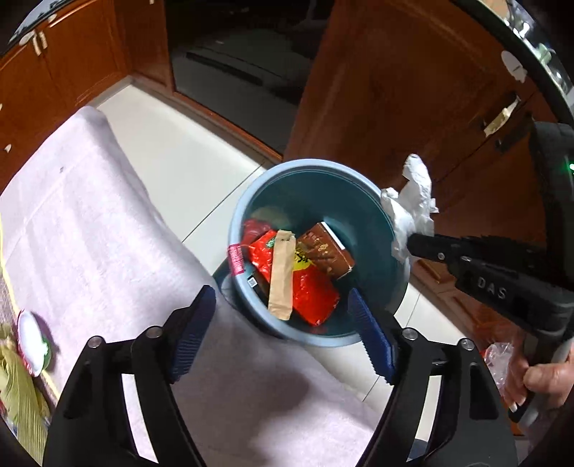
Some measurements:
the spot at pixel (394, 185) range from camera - 48.4 cm
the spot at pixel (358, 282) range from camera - 36.5 cm
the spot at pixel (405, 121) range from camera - 34.5 cm
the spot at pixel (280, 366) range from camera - 14.7 cm
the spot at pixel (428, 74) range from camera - 23.7 cm
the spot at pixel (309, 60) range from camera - 36.1 cm
